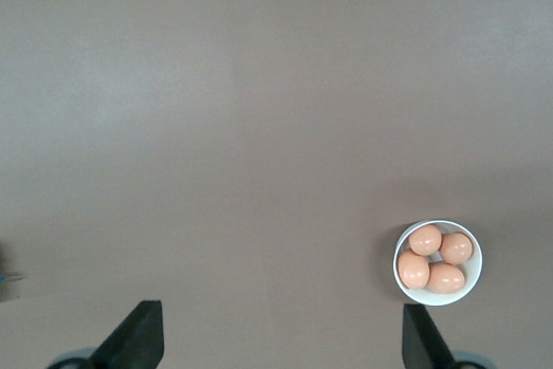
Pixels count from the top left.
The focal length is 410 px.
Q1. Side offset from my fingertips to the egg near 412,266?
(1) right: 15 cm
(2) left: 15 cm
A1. 1

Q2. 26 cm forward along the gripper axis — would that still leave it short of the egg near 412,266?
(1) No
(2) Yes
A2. 2

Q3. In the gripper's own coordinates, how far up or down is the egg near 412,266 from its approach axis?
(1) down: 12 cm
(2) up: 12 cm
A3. 1

